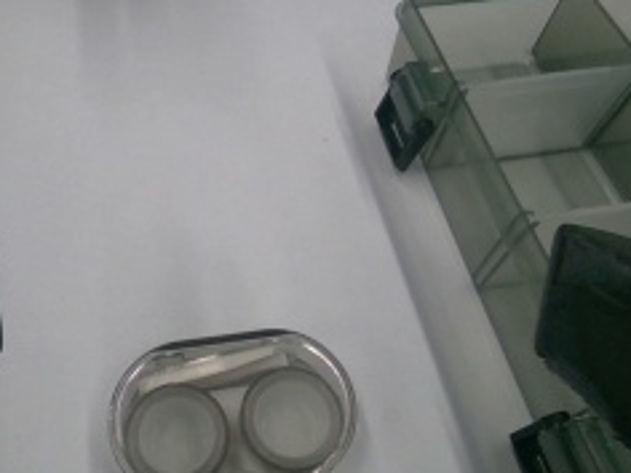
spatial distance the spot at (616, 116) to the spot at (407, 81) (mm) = 73
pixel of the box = (586, 86)
